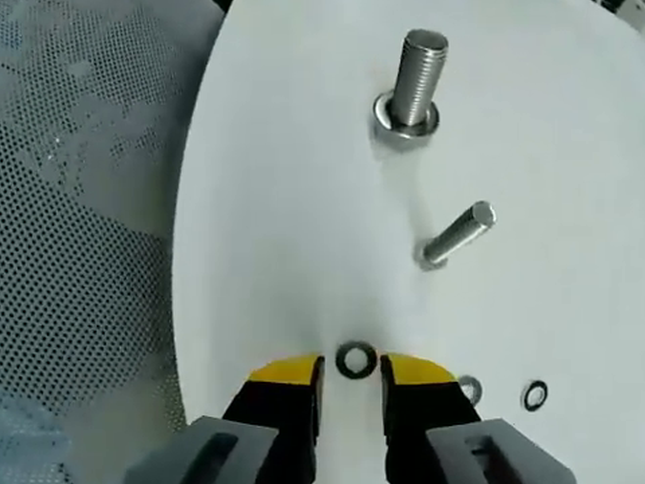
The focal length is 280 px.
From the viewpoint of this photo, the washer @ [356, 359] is thirteen centimetres away.
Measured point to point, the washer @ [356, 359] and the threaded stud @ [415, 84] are thirteen centimetres apart.
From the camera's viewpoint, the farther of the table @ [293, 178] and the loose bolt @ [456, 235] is the table.
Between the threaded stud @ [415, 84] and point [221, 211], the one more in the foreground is the threaded stud @ [415, 84].
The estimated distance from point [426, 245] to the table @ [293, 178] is eight centimetres.
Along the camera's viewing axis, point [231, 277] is fourteen centimetres out.
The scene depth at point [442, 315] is thirteen centimetres.
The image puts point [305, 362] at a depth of ten centimetres.
